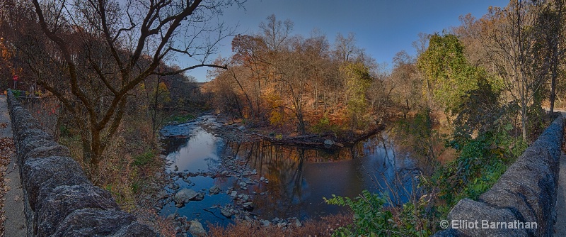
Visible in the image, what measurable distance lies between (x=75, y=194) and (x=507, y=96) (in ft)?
50.7

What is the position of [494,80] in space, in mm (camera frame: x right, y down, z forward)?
(9453, -1689, 11547)

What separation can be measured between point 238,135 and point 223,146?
3.74 metres

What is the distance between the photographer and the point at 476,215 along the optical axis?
1.72m

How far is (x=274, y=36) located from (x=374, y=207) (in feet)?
75.8

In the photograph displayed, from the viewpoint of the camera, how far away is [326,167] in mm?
13375

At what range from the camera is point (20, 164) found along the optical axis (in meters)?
4.04

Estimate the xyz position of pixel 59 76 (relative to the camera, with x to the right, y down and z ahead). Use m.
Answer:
(-6.86, -1.27, 7.93)

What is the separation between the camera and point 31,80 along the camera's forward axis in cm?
956

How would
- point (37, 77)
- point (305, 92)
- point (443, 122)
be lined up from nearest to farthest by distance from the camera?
point (37, 77)
point (443, 122)
point (305, 92)

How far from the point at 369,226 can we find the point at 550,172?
7.04 ft

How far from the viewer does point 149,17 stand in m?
5.25

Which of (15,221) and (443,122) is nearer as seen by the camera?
(15,221)

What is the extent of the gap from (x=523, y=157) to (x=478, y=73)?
37.8 feet

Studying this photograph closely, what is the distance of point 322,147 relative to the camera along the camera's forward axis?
17828 mm

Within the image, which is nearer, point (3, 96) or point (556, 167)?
point (556, 167)

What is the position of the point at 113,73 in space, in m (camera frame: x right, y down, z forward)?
(-4.71, -1.25, 7.20)

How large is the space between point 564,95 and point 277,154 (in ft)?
55.8

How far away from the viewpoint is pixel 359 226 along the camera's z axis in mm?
3430

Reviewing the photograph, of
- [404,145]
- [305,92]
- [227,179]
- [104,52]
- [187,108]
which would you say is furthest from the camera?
[187,108]

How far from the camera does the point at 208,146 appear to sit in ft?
59.9

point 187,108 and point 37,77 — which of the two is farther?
point 187,108

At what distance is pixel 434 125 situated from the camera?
1672cm
